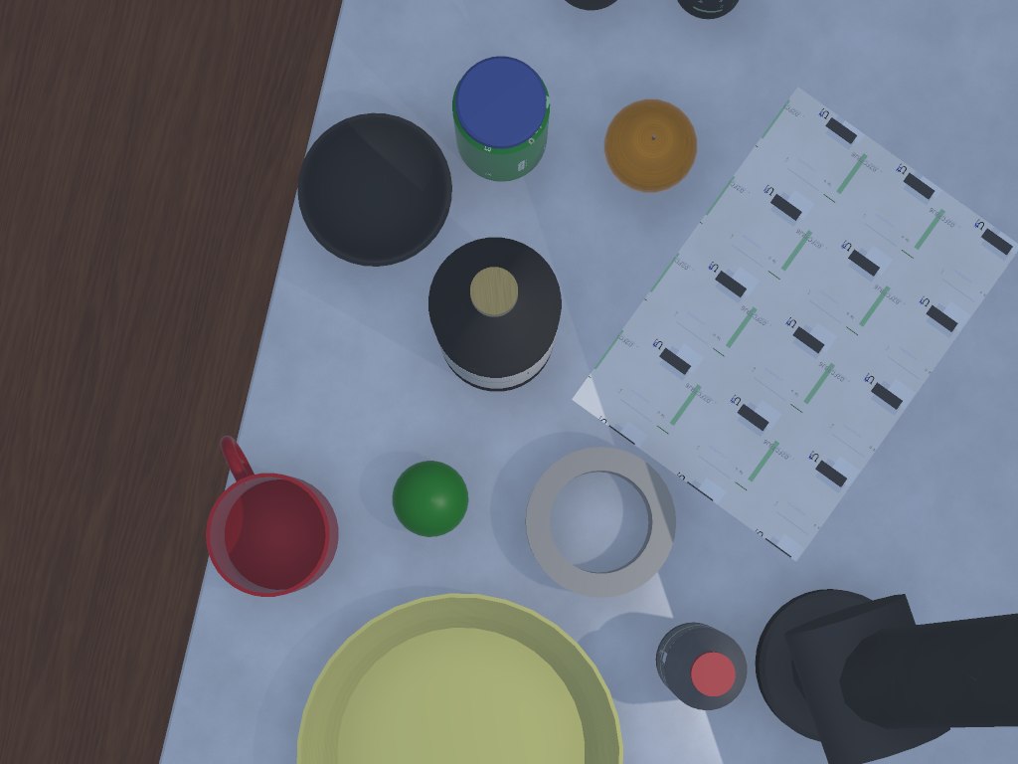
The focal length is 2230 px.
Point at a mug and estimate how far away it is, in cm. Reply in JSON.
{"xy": [269, 530], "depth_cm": 168.5}
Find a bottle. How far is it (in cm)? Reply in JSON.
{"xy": [495, 312], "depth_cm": 138.7}
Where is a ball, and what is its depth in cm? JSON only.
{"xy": [429, 498], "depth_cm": 163.3}
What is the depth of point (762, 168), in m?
1.707
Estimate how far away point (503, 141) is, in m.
1.557
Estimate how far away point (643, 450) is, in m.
1.692
